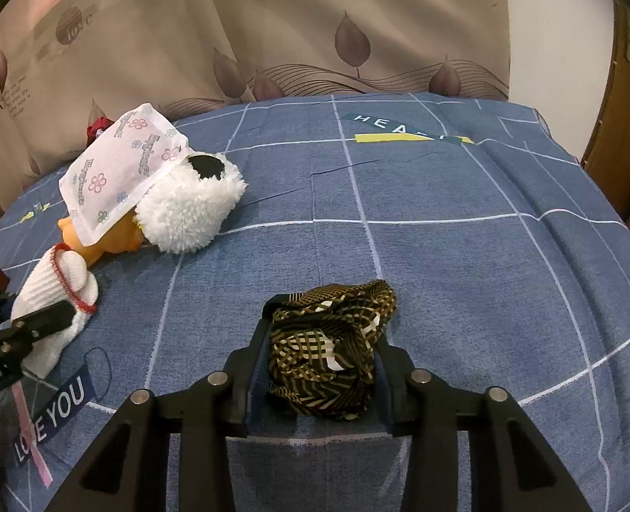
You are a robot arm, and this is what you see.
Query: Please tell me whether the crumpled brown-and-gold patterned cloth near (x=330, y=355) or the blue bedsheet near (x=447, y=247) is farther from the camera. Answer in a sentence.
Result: I think the blue bedsheet.
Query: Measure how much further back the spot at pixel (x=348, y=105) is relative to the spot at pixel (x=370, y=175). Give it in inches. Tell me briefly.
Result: Just about 4.4 inches.
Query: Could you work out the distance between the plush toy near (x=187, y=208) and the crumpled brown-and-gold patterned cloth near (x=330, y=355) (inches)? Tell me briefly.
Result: Around 4.5 inches, point to point.
